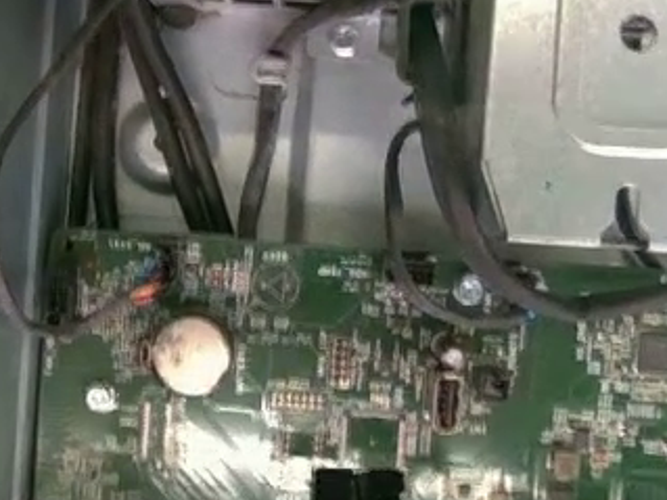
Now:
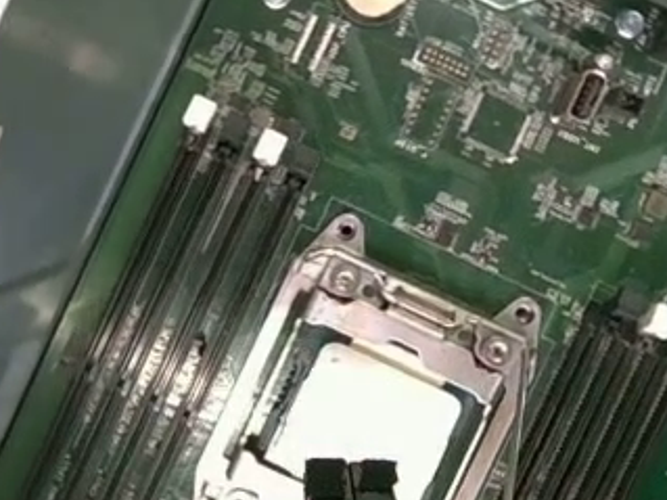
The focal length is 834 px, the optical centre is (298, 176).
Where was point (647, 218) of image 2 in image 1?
[561, 478]
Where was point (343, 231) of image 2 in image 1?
out of view
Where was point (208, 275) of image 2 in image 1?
out of view
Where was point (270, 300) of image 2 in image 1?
out of view
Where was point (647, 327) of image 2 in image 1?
out of view
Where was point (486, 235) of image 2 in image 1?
out of view
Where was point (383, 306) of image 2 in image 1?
out of view
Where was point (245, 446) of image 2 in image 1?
out of view
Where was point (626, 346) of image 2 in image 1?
out of view
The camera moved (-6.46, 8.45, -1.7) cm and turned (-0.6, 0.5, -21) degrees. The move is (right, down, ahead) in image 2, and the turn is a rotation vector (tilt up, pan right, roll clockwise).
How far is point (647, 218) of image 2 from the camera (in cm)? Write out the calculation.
Same point in image 1: (561, 478)
Lens distortion: small
Corrected for the turn = (561, 478) rotated by (0.6, -0.5, 21) degrees = (429, 540)
Disparity in y = 540 − 218 = 322 px
Pixels from centre = 540 − 176 = 364 px
Depth = (focal length × move down − pixels from centre × move ahead) ÷ disparity = (834 × 8.45 − 364 × (-1.7)) ÷ 322 = (7047.3 − (-618.8)) ÷ 322 = 7666.1 ÷ 322 = 23.8 cm
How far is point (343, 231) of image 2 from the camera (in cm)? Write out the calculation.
Same point in image 1: out of view, so can't triangulate
Depth ≈ 23.6 cm
